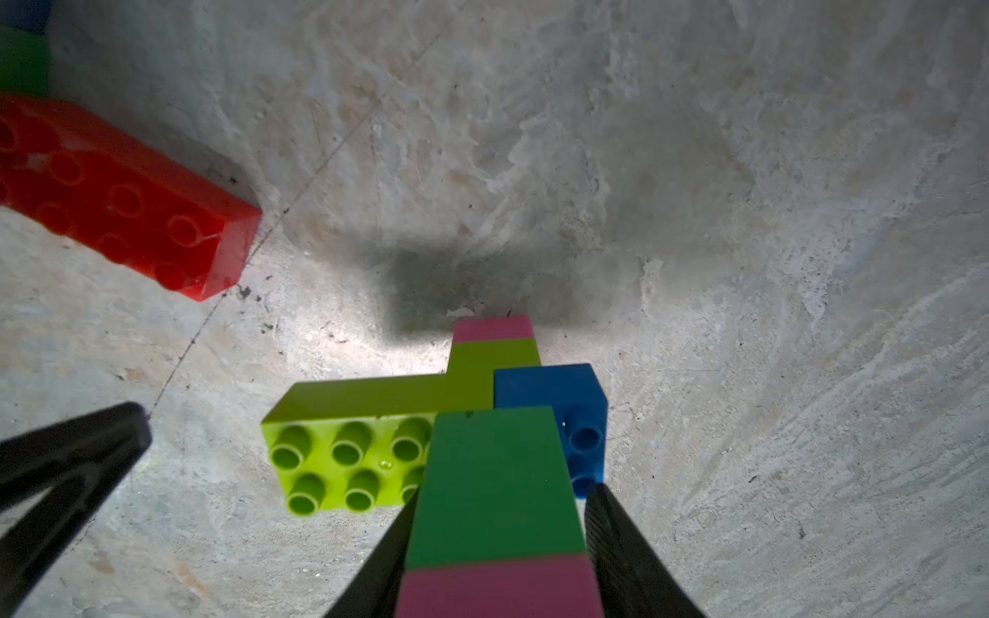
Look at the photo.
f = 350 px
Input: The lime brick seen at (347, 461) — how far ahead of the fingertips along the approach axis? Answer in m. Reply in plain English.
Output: Along where the gripper points, the separation between its tips and the lime brick seen at (347, 461) is 0.007 metres.
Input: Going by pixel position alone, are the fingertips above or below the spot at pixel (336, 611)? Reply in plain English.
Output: In the picture, the fingertips are above the spot at pixel (336, 611).
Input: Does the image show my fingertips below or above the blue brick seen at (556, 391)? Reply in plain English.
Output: The fingertips appear below the blue brick seen at (556, 391) in the image.
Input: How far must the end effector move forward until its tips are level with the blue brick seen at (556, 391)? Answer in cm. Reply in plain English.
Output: The blue brick seen at (556, 391) lies ahead of the gripper tips, along the gripper axis, by 1.9 centimetres.
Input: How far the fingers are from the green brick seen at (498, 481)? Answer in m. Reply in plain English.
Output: From the fingertips, the distance to the green brick seen at (498, 481) comes to 0.029 metres.
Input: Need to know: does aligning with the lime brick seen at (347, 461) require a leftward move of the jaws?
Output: Yep
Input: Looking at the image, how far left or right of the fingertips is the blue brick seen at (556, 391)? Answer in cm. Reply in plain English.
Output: The lateral move that lines the hand up with the blue brick seen at (556, 391) is 1.5 centimetres to the right.
